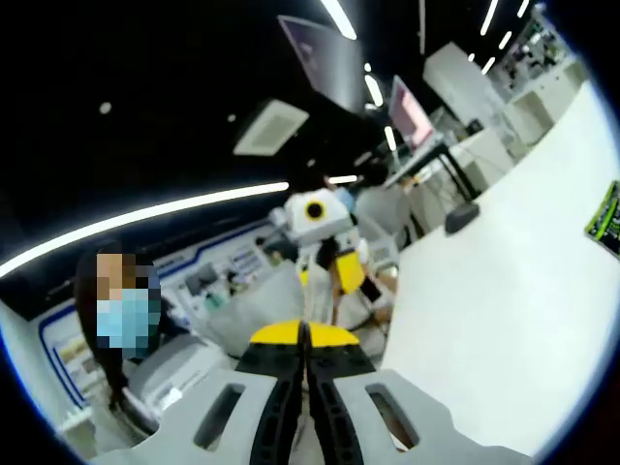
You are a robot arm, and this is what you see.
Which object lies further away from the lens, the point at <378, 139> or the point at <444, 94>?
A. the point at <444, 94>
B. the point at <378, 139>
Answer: B. the point at <378, 139>
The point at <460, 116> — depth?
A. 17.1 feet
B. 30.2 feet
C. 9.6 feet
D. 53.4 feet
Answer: C. 9.6 feet
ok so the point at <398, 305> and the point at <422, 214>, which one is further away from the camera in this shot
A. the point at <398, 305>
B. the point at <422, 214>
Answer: B. the point at <422, 214>
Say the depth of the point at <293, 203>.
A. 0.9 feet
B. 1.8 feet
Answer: A. 0.9 feet
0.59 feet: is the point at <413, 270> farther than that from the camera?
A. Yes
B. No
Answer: A. Yes
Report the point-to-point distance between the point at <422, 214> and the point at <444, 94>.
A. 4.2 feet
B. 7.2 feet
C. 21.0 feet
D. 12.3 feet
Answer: D. 12.3 feet
